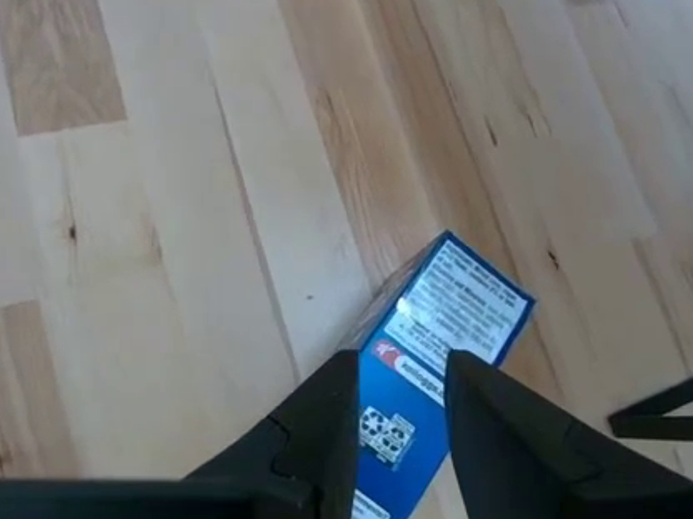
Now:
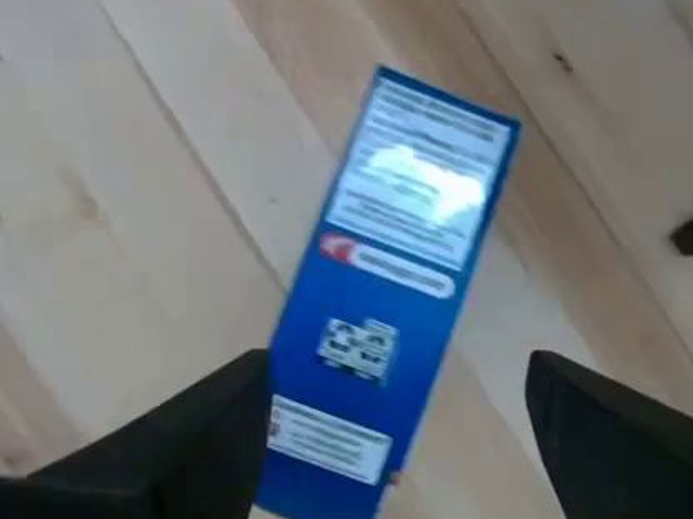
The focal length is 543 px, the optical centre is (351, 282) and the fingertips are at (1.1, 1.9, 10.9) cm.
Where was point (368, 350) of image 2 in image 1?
[389, 438]
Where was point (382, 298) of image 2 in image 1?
[409, 401]
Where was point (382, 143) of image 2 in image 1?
[435, 285]
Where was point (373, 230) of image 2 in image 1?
[416, 347]
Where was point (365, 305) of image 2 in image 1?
[396, 402]
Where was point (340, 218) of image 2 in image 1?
[394, 331]
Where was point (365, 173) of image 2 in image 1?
[418, 303]
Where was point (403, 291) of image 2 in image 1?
[426, 400]
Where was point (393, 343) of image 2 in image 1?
[409, 438]
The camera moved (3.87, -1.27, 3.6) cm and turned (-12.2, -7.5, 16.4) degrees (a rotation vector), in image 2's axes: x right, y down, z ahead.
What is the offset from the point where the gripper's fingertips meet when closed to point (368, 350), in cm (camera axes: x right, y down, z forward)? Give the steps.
Match in image 1: (389, 438)
Lens distortion: small
With the camera's turn undone = (389, 438) rotated by (12.2, 7.5, -16.4) degrees = (484, 295)
Disparity in x = 484 − 368 = 116 px
Pixels from centre = 484 − 351 = 133 px
Depth = (focal length × move right − pixels from centre × move ahead) ÷ disparity = (543 × 3.87 − 133 × 3.6) ÷ 116 = (2101.41 − 478.8) ÷ 116 = 1622.61 ÷ 116 = 14.0 cm
Right of the camera = (x − centre x) × depth ÷ focal length = (368 − 351) × 14.0 ÷ 543 = 0.4 cm
Down from the camera = (y − centre y) × depth ÷ focal length = (350 − 282) × 14.0 ÷ 543 = 1.8 cm
From the fingertips = (right, down, depth) − fingertips = (0.4, 1.8, 14.0) − (1.1, 1.9, 10.9) = (-0.7, -0.1, 3.1) cm
Is that point where the fingertips would close? no
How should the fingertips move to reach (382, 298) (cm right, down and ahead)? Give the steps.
Match in image 1: (409, 401)
Lens distortion: small
With the camera's turn undone = (409, 401) rotated by (12.2, 7.5, -16.4) degrees = (495, 255)
Disparity in x = 495 − 382 = 113 px
Pixels from centre = 495 − 351 = 144 px
Depth = (focal length × move right − pixels from centre × move ahead) ÷ disparity = (543 × 3.87 − 144 × 3.6) ÷ 113 = (2101.41 − 518.4) ÷ 113 = 1583.01 ÷ 113 = 14.0 cm
Right of the camera = (x − centre x) × depth ÷ focal length = (382 − 351) × 14.0 ÷ 543 = 0.8 cm
Down from the camera = (y − centre y) × depth ÷ focal length = (298 − 282) × 14.0 ÷ 543 = 0.4 cm
From the fingertips = (right, down, depth) − fingertips = (0.8, 0.4, 14.0) − (1.1, 1.9, 10.9) = (-0.3, -1.5, 3.1) cm
Is that point where the fingertips would close? no
